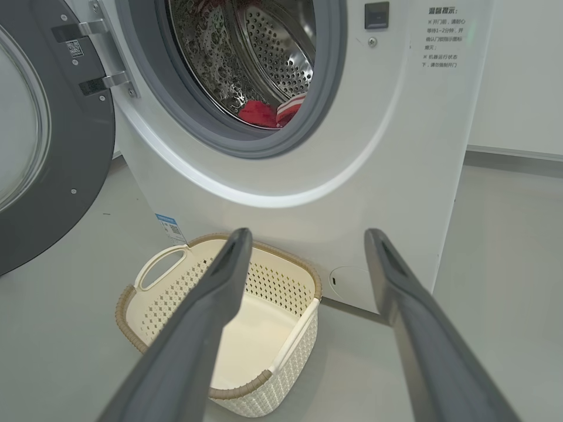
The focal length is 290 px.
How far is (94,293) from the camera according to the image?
0.660m

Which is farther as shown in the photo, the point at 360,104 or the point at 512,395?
the point at 512,395

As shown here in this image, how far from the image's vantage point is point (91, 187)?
440 millimetres

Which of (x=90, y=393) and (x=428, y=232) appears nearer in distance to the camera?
(x=428, y=232)

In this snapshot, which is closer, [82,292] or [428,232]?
[428,232]

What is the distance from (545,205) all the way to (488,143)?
0.213m

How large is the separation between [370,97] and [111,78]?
36.6 centimetres

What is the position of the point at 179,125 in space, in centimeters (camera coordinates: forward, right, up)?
(46.9, -15.7, 13.2)

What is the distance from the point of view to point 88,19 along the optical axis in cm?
41.5

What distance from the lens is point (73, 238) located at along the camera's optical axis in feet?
2.759

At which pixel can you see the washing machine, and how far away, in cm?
(390, 176), 32.7 cm

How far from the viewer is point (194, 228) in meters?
0.580

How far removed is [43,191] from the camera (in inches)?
15.42

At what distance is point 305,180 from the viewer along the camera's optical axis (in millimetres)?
404

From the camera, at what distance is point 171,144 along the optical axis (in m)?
0.501

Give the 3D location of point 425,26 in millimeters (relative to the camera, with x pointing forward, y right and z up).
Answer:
(239, 117, 150)

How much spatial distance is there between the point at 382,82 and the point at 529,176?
76.8 centimetres

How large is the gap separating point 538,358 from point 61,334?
854 millimetres
